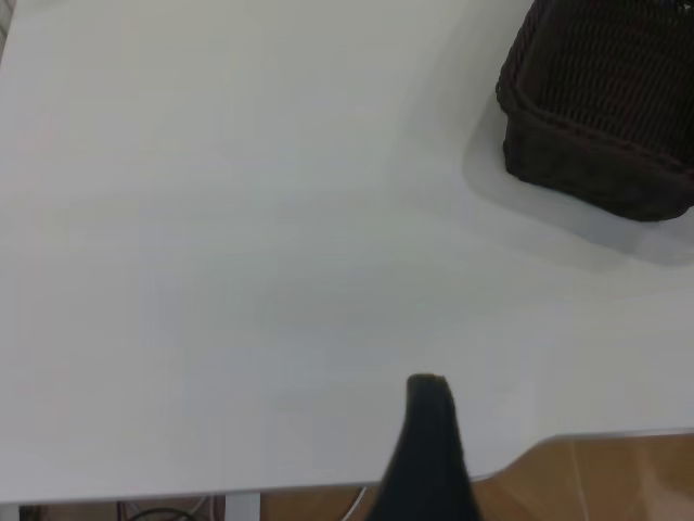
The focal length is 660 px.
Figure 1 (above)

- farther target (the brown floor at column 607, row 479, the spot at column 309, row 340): the brown floor at column 607, row 479
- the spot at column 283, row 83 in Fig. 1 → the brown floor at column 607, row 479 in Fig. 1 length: 113.1 cm
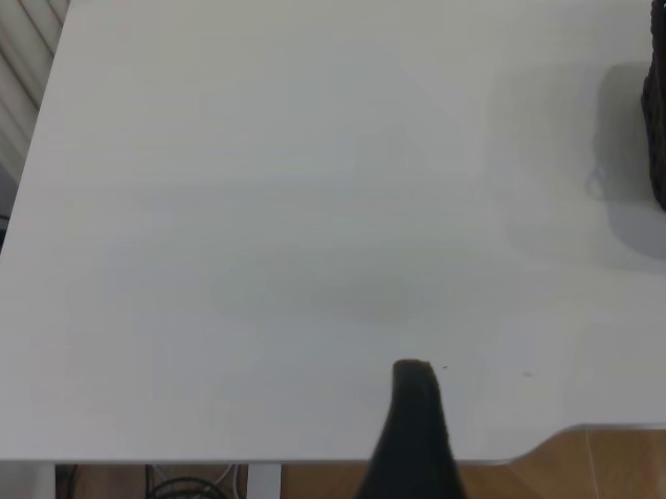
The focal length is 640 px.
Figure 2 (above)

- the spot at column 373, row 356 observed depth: 48.7 cm
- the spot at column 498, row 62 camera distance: 61.3 cm
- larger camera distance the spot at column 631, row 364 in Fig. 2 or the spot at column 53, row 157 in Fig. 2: the spot at column 53, row 157 in Fig. 2
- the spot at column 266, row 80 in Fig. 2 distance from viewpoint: 61.4 cm
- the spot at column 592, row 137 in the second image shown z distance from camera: 57.0 cm
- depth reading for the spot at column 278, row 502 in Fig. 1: 128.2 cm
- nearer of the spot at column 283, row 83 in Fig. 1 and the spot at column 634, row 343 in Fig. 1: the spot at column 634, row 343 in Fig. 1
